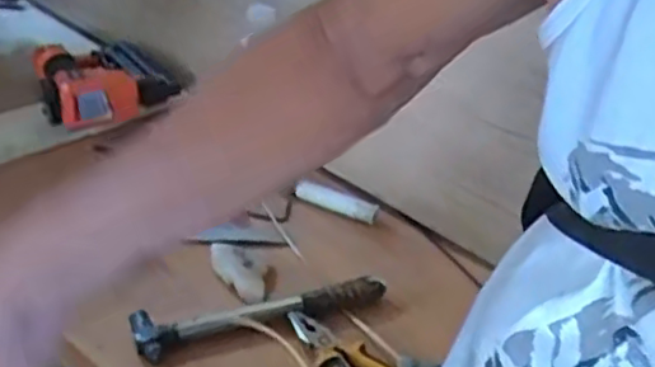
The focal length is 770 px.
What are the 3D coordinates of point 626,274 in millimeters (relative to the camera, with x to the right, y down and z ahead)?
(114, 35, 294)

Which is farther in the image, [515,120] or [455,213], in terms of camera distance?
[455,213]

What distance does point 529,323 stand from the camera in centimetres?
33.7

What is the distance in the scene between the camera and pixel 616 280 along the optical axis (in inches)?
12.00

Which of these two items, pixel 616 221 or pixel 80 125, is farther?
pixel 80 125

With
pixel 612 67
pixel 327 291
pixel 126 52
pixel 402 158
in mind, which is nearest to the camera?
pixel 612 67

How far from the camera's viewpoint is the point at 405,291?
744 millimetres

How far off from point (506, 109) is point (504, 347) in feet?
1.41

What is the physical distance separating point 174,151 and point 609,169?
0.23 metres

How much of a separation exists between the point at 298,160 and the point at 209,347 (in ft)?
0.90

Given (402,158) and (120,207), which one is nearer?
(120,207)

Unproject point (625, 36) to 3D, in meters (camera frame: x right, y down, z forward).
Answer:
(0.088, -0.044, 0.228)

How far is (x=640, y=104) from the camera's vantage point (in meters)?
0.23

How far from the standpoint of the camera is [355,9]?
0.42 m

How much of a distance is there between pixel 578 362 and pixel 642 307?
48 millimetres

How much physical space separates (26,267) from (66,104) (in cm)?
55.0

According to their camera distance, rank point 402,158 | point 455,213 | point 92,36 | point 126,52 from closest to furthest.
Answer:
point 402,158 → point 455,213 → point 126,52 → point 92,36

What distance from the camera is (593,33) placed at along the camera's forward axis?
9.52 inches

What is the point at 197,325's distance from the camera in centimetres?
66.0

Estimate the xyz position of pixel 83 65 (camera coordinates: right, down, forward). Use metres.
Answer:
(-0.320, -0.155, 1.012)

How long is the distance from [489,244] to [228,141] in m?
0.52

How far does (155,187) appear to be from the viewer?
408mm

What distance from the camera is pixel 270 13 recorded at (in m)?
0.85
